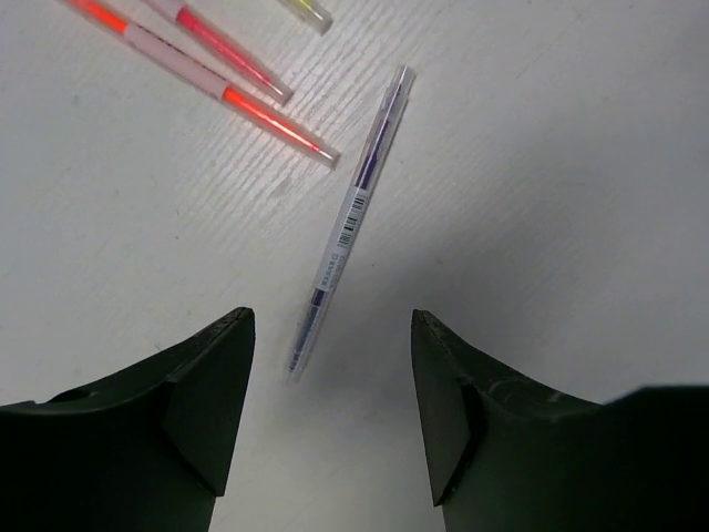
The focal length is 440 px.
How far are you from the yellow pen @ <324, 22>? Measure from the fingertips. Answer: 0.124 m.
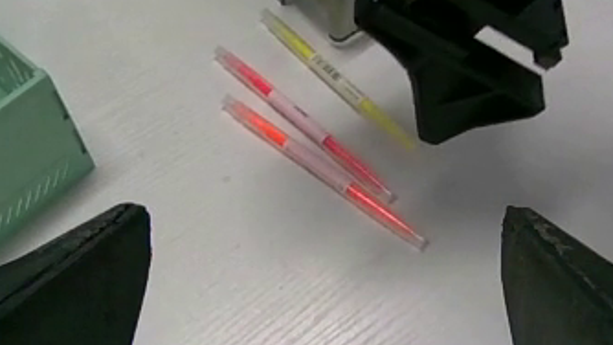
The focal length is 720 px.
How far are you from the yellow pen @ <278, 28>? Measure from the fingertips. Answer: 0.351 m.
